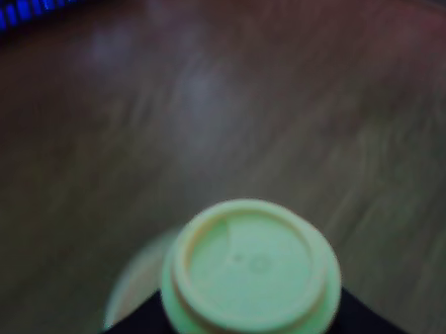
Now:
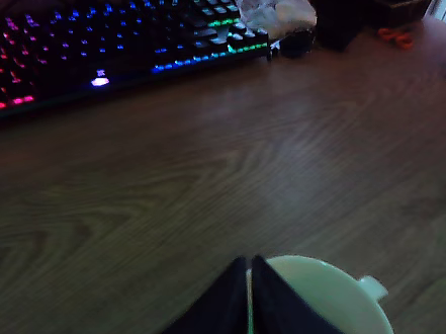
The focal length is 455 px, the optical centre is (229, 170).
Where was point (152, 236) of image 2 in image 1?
[24, 233]
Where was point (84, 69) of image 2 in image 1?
out of view
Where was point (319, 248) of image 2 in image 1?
[238, 196]
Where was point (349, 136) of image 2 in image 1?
[251, 58]
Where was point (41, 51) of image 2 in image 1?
out of view
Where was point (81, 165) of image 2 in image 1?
out of view
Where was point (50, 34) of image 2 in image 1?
out of view
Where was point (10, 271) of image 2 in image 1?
out of view
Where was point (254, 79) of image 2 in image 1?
[128, 11]
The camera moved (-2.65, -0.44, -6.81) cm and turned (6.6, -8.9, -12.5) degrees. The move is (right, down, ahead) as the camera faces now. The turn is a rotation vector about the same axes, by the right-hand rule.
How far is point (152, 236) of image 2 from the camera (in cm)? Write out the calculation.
Same point in image 1: (24, 233)
Lens distortion: small
With the camera's turn undone = (24, 233) rotated by (-6.6, 8.9, 12.5) degrees = (87, 245)
Shift in x = 87 - 152 = -65 px
Pixels from centre = 87 - 229 = -142 px
Depth = (focal length * move right - pixels from centre * move ahead) / shift = (455 * (-2.65) - (-142) * (-6.81)) / (-65) = (-1205.75 - 967.02) / (-65) = -2172.77 / (-65) = 33.4 cm
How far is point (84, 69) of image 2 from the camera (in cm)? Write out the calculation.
Same point in image 1: out of view, so can't triangulate
Depth by eye ≈ 42.9 cm
